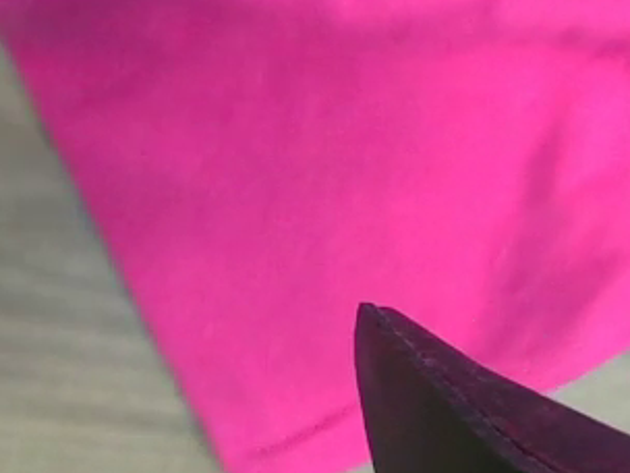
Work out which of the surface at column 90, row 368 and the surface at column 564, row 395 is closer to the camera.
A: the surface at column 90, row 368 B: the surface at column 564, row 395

A

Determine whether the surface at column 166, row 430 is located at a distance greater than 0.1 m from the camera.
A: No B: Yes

B

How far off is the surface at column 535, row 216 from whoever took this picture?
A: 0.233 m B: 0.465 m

A

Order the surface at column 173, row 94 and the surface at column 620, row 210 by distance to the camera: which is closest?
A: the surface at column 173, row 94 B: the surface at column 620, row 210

A

